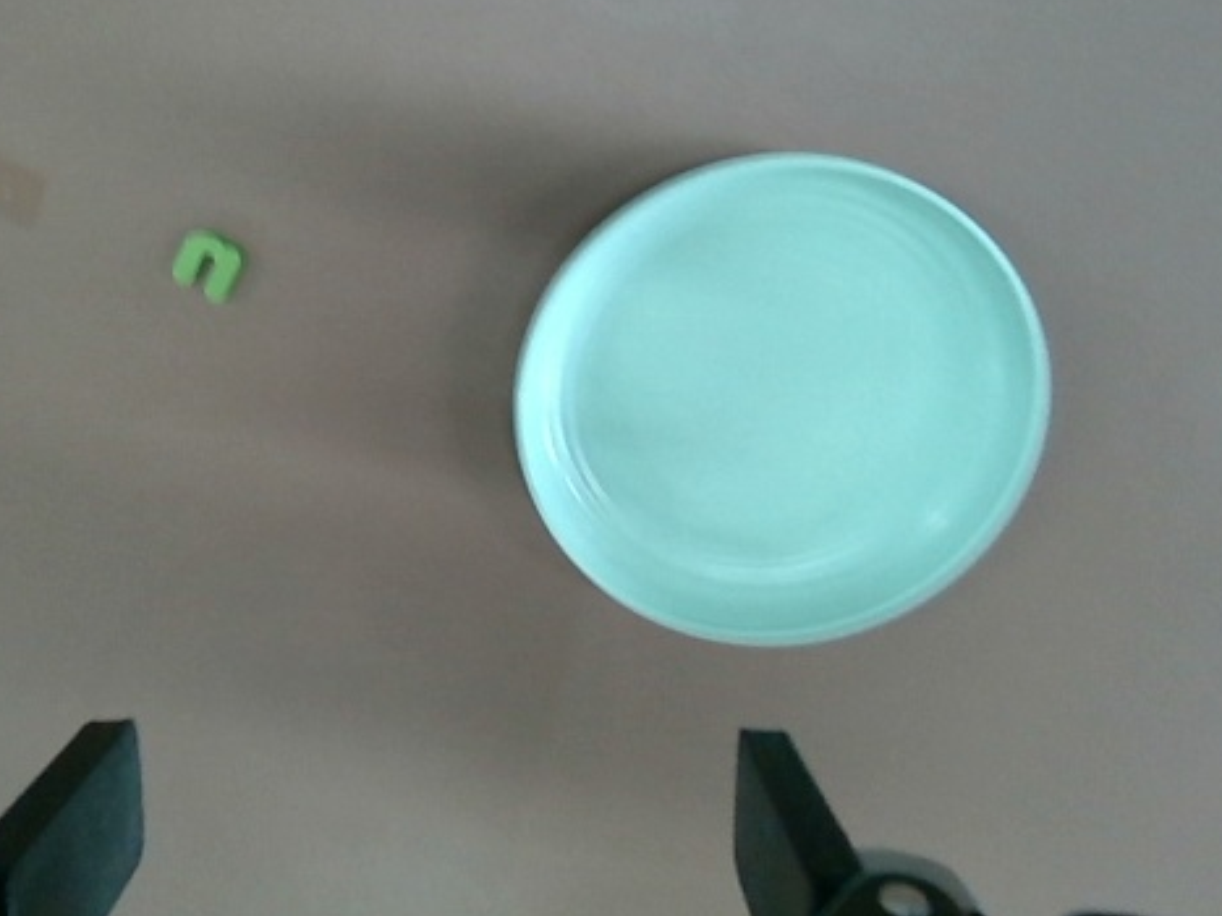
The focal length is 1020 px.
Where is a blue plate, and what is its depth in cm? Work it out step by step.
Location: (783, 391)
Endpoints: (516, 399), (1047, 399)
Apparent span = 1047 − 516 = 531 px
True span ≈ 19.7 cm
Distance from the camera = focal length × true span ÷ apparent span = 1020 × 19.7 ÷ 531 = 37.8 cm
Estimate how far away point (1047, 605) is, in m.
0.427
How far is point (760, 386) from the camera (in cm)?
40.1
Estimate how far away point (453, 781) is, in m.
0.483
